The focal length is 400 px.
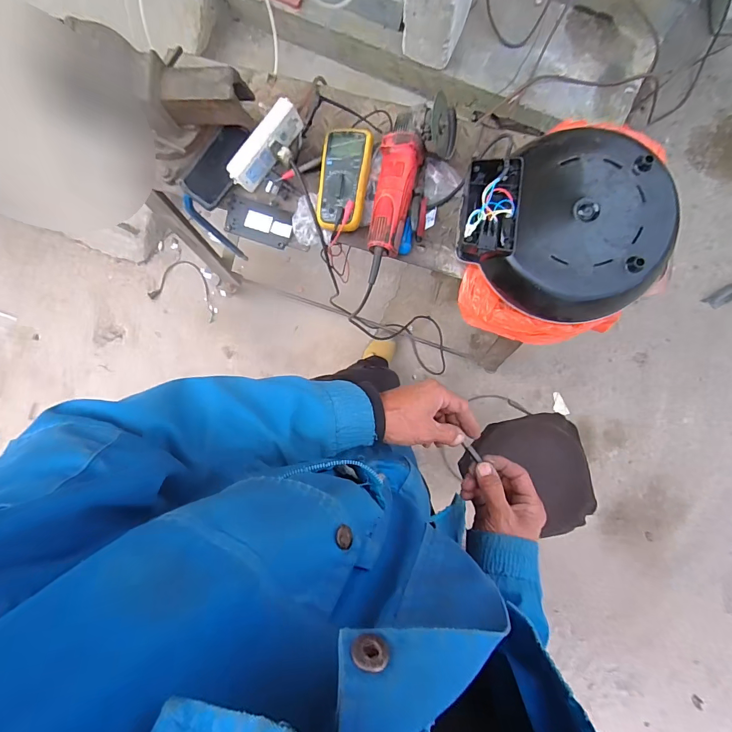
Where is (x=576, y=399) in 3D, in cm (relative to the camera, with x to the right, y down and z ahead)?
(72.1, 11.6, 135.9)

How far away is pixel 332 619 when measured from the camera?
20.2 centimetres

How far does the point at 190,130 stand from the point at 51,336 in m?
1.346

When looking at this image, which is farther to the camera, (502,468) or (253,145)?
(253,145)

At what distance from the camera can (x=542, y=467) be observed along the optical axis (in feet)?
3.436

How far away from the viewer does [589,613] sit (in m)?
1.427

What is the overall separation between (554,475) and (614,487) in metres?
0.535

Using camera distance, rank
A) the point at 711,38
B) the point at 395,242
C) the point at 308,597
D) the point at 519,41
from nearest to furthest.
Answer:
1. the point at 308,597
2. the point at 395,242
3. the point at 519,41
4. the point at 711,38

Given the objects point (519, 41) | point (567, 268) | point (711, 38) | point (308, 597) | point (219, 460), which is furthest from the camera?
point (711, 38)

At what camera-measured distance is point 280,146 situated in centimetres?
73.2

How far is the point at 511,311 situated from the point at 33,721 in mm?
702

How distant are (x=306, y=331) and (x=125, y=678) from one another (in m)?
1.334

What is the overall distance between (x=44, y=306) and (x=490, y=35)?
6.315ft

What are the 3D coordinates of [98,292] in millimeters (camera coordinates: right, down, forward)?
(-1087, -297, 1607)

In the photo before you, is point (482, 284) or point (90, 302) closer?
point (482, 284)

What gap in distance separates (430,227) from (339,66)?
3.256 ft

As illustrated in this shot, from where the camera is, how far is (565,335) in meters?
0.699

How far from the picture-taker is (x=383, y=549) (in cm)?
26.5

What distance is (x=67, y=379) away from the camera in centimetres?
161.2

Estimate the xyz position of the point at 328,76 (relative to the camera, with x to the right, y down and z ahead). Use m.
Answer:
(-0.129, -1.000, 1.368)

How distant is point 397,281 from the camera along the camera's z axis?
1.414 meters

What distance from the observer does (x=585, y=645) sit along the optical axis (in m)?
1.426

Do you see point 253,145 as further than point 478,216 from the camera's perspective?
Yes
